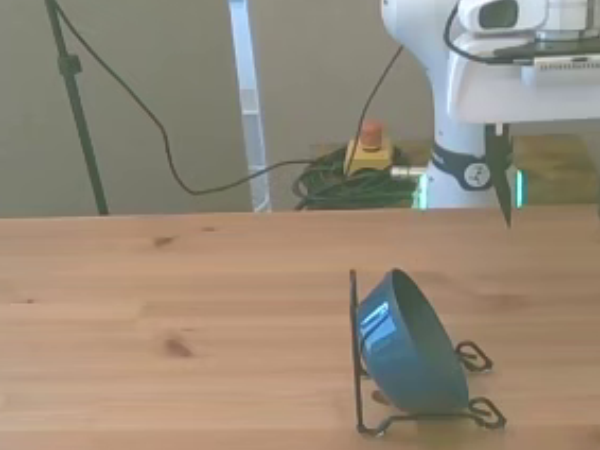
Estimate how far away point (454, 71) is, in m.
0.686
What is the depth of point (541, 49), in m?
0.676
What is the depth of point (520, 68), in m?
0.690
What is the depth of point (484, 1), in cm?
67.0
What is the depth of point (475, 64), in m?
0.687
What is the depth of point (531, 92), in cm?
69.6
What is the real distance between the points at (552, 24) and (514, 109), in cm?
8.0
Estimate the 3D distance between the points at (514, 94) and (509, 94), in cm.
0.4
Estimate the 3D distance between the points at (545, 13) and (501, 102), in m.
0.083
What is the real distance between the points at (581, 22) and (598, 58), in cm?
4.9
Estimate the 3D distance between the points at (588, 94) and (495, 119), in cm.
7.9
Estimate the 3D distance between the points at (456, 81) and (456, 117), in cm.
3.2
